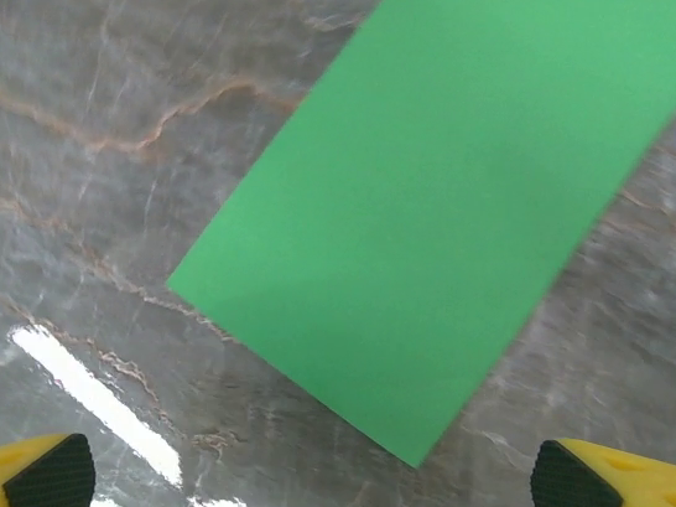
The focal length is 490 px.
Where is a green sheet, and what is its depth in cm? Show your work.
Position in the image: (379, 255)
Endpoints: (336, 62), (577, 242)
Size in the image = √((577 − 336)² + (242 − 62)²) = 301 px
True size ≈ 9.6 cm
Distance = focal length × true size / size in the image = 490 × 9.6 / 301 = 15.6 cm
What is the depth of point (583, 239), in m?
0.157
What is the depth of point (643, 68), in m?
0.160
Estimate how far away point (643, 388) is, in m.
0.150
